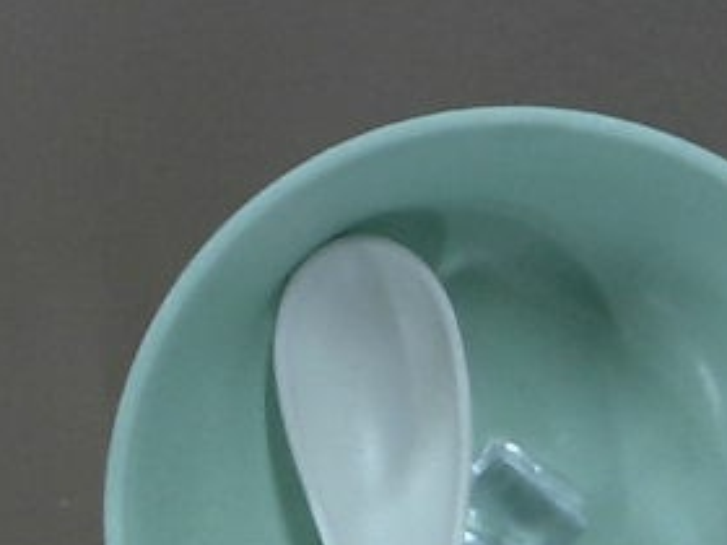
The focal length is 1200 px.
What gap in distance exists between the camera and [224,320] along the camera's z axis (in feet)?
0.70

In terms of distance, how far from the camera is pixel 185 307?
0.20m

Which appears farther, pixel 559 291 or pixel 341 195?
pixel 559 291

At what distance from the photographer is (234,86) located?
10.07 inches

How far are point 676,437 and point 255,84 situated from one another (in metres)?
0.11

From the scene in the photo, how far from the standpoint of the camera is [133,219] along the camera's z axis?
0.856ft

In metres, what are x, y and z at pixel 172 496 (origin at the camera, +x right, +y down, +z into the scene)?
(-0.034, 0.040, 0.217)

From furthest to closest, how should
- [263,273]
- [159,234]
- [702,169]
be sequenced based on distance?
1. [159,234]
2. [263,273]
3. [702,169]

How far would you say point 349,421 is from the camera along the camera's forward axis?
0.23 metres

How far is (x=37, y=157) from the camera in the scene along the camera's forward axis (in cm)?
26.4

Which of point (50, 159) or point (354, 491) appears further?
point (50, 159)

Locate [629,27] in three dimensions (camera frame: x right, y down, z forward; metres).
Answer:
(0.054, -0.050, 0.242)

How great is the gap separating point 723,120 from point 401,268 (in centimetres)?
7.3

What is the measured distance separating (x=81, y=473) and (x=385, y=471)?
0.08m

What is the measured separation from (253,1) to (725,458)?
13.3 centimetres

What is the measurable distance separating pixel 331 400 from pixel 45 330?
0.07m

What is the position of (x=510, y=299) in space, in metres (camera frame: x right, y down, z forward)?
(0.029, 0.005, 0.239)

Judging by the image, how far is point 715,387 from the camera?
0.23m

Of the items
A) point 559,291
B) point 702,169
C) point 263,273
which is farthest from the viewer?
point 559,291

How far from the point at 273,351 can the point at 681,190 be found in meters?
0.08

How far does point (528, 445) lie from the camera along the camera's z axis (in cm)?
24.3

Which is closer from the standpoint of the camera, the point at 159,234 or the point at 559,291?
the point at 559,291

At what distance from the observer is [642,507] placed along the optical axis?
9.45 inches
